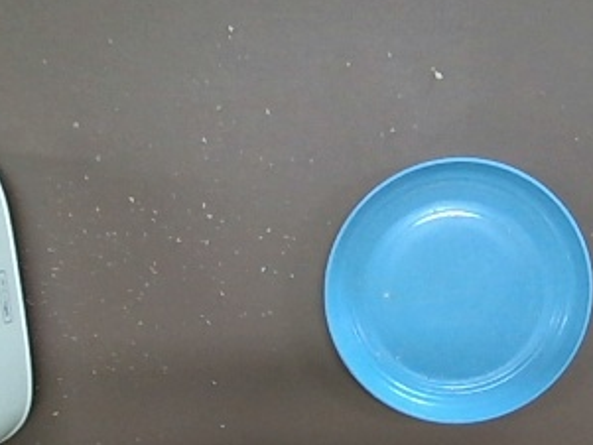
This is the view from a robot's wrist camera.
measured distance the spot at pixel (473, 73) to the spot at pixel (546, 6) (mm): 71
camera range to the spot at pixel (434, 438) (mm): 583
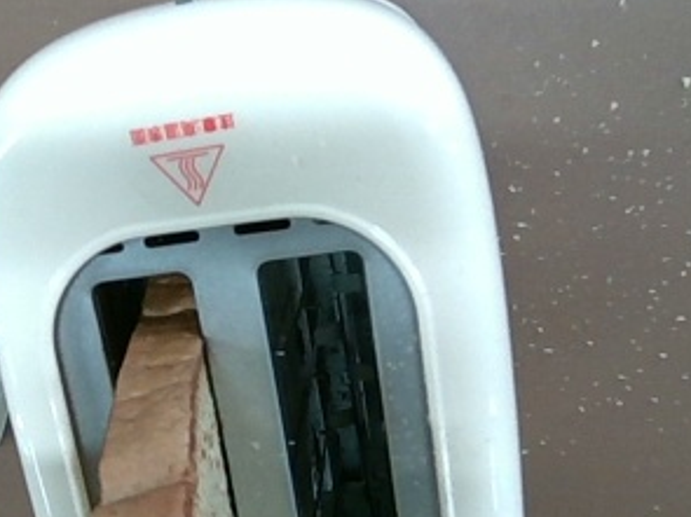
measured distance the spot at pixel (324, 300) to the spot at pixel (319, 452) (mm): 43
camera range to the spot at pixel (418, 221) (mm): 208
